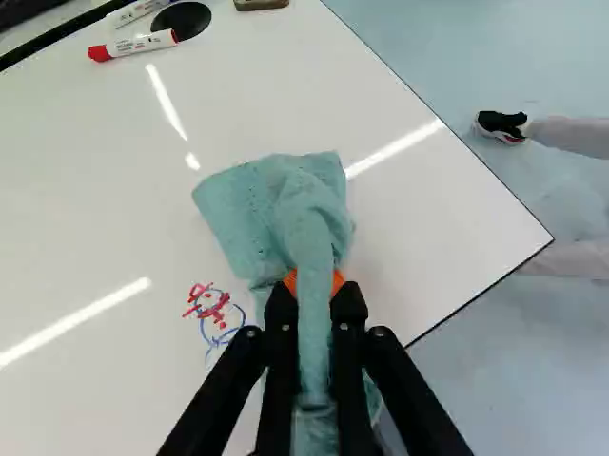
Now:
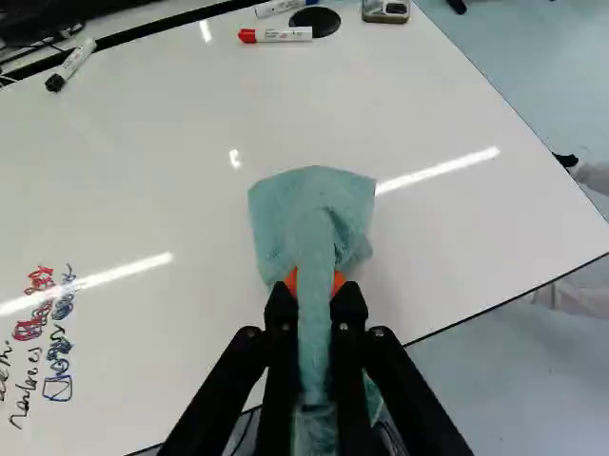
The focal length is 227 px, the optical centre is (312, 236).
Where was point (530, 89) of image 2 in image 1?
[472, 50]
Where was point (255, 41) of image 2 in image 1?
[110, 57]
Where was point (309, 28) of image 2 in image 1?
[168, 32]
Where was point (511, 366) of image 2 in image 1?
[490, 336]
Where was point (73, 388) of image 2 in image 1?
out of view
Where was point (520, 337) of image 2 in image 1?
[494, 306]
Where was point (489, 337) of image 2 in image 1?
[465, 312]
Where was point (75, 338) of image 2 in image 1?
out of view
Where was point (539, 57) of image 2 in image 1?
[477, 15]
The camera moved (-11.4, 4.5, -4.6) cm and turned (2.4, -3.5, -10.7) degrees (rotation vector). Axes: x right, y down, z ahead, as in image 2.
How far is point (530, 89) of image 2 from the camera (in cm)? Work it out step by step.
In image 1: (472, 50)
Lens distortion: too large to triangulate
Depth by eye ~ 139.7 cm
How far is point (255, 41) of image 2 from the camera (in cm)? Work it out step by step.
In image 1: (110, 57)
Lens distortion: too large to triangulate
Depth by eye ~ 37.1 cm
